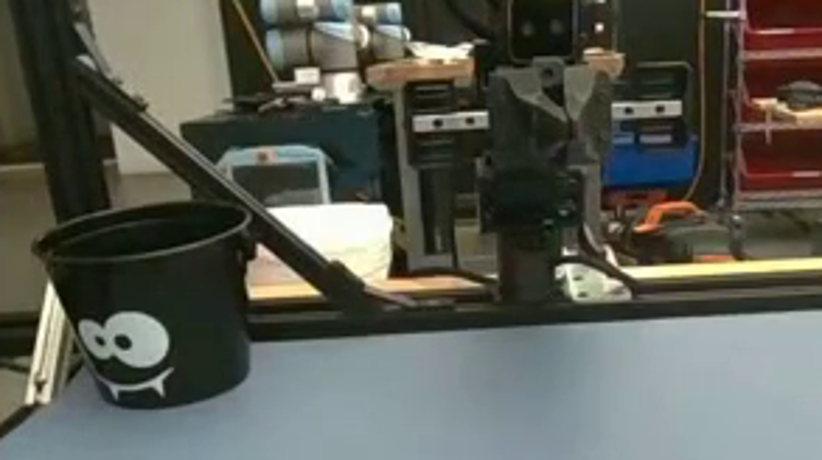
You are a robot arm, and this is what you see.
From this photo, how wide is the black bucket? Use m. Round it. 0.12 meters
